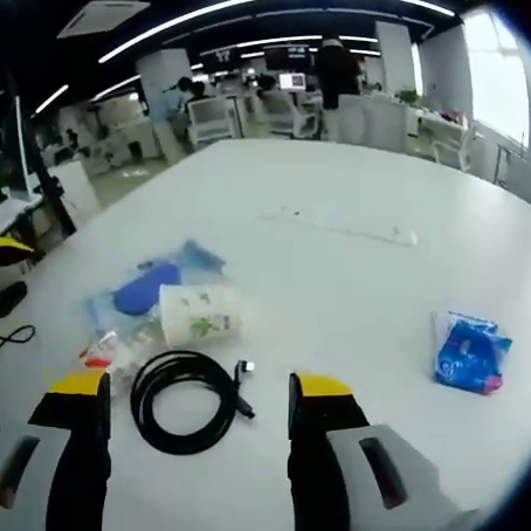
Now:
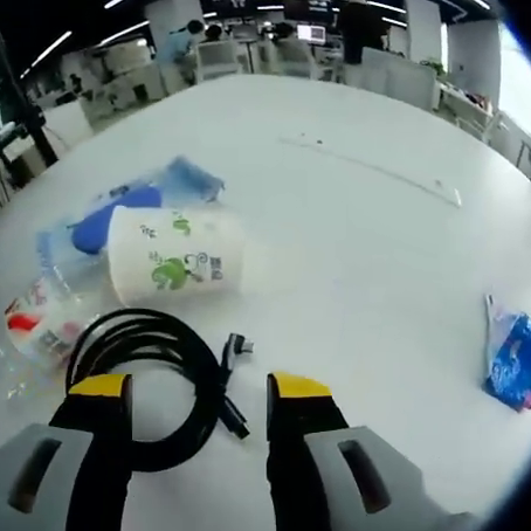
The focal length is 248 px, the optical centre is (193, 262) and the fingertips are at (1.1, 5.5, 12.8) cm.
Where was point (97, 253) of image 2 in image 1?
[141, 315]
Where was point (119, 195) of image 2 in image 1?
[147, 270]
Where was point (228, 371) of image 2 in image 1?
[238, 383]
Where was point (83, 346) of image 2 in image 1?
[140, 378]
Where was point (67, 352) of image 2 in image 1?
[130, 382]
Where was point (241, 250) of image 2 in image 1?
[241, 311]
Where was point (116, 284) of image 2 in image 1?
[167, 336]
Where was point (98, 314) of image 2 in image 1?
[151, 356]
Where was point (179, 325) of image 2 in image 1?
[205, 358]
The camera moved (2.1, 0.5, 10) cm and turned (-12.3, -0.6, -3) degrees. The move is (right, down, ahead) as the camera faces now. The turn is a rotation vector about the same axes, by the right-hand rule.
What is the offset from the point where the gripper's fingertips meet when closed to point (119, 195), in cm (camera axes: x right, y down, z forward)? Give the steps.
Match in image 1: (147, 270)
Lens distortion: too large to triangulate
Depth by eye ≈ 28.5 cm
Right of the camera ≈ -9.0 cm
Down from the camera ≈ -8.2 cm
Offset = (right, down, depth) - fingertips = (-9.0, -8.2, 28.5) - (1.1, 5.5, 12.8) = (-10.1, -13.7, 15.7) cm
Between the fingers? no
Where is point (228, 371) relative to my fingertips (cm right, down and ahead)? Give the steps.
Match in image 1: (238, 383)
Lens distortion: too large to triangulate
Depth by eye ≈ 13.3 cm
Right of the camera ≈ 2.0 cm
Down from the camera ≈ 6.3 cm
Offset = (right, down, depth) - fingertips = (2.0, 6.3, 13.3) - (1.1, 5.5, 12.8) = (0.9, 0.8, 0.5) cm
Between the fingers? maybe
